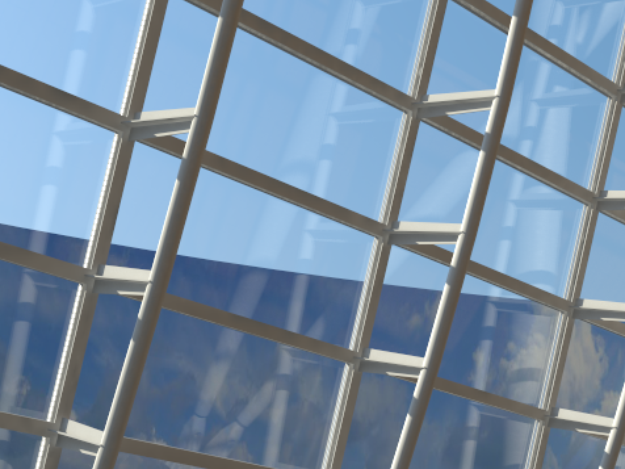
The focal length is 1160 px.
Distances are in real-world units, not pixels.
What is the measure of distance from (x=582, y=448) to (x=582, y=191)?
105 inches

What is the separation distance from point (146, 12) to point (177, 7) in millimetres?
280

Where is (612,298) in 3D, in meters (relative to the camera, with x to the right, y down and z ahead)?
(3.13, 0.69, 12.32)

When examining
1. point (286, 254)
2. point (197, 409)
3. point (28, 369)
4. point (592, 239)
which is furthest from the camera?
point (592, 239)

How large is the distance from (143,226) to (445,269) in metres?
3.27

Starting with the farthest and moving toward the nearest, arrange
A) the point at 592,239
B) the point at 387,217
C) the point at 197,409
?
1. the point at 592,239
2. the point at 387,217
3. the point at 197,409

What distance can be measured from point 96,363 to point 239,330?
1305mm

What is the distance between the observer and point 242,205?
359 inches

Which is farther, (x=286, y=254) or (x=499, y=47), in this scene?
(x=499, y=47)

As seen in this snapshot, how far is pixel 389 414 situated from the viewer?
10.2 meters

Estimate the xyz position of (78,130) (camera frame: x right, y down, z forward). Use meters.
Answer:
(-1.64, -0.72, 8.17)

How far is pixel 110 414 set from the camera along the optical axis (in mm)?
7439

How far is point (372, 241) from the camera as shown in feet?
33.0

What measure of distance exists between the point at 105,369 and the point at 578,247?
5.56 m

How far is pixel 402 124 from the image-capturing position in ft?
33.7

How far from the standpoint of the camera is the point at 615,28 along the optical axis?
480 inches

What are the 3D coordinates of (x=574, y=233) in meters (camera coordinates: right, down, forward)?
(2.61, 0.01, 11.87)

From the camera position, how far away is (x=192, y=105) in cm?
881

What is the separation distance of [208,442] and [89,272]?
1.74 m

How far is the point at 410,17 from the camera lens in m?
10.3

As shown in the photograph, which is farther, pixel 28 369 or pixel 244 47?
pixel 244 47

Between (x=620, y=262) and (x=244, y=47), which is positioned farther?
(x=620, y=262)

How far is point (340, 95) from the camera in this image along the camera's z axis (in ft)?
32.1
